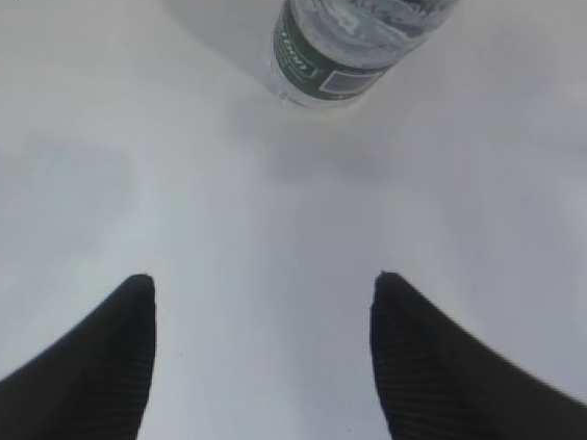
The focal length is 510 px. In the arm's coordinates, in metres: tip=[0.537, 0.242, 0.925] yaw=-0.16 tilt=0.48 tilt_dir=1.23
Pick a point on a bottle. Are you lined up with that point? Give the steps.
Bottle: at (363, 2)
Spot straight below the gripper: (233, 265)
Gap right in the image ≈ 0.034 m
Gap up in the image ≈ 0.091 m
Image right, in the arm's axes = (cos(yaw), sin(yaw)) = (cos(-0.16), sin(-0.16)) = (0.987, -0.159)
Image up, in the arm's axes = (-sin(yaw), cos(yaw)) = (0.159, 0.987)
Move = gap right × image right + gap up × image up = 0.034 × (0.987, -0.159) + 0.091 × (0.159, 0.987) = (0.048, 0.084) m
Goal = tip + move = (0.537, 0.242) + (0.048, 0.084) = (0.585, 0.326) m
Distance to move = √(0.048² + 0.084²) = 0.097 m
Lined up (within 0.02 m)? 0.097 ≥ 0.02, so no
